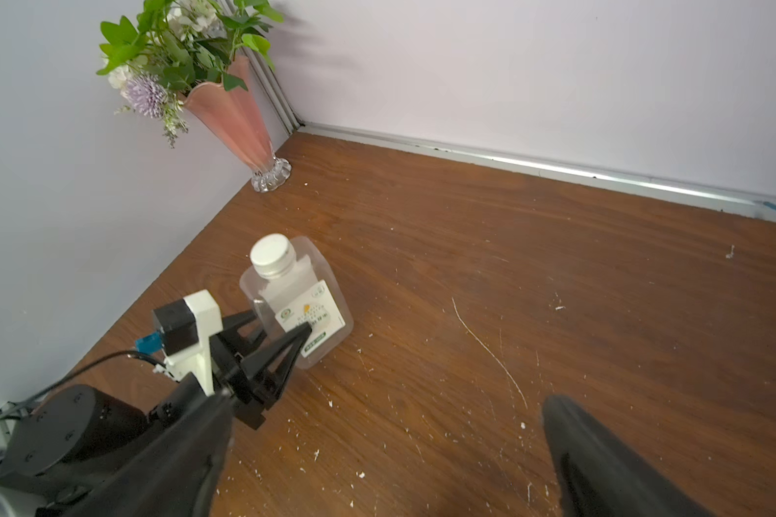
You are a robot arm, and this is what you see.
(1) Does the white cap fit in 4 inches of space side to side? Reply YES or NO.
Solution: YES
(2) If I drew a straight line from the squarish bottle located at 289,287 to the white cap located at 273,252, how long would it be?
Solution: approximately 1.6 inches
